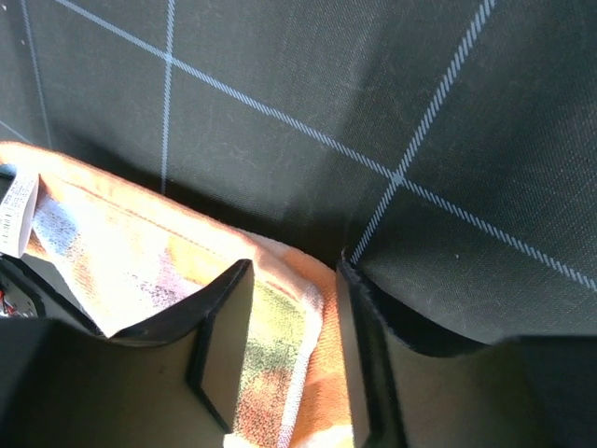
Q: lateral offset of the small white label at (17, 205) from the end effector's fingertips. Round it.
16 centimeters left
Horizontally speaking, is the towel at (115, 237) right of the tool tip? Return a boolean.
false
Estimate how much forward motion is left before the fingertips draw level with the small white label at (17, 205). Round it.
6 centimeters
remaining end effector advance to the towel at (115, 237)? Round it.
4 centimeters
